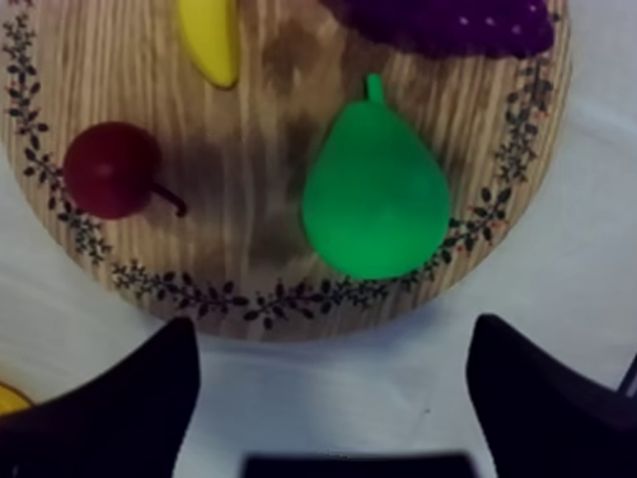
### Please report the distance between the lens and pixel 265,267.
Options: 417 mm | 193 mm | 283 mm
283 mm

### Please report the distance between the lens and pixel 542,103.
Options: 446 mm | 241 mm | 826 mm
241 mm

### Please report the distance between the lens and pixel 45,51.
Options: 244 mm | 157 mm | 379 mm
244 mm

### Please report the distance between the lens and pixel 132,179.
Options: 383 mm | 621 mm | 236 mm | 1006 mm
236 mm

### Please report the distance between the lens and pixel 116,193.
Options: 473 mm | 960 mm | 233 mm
233 mm

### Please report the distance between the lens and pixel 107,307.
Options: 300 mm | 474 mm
300 mm

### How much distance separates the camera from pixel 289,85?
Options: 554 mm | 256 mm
256 mm

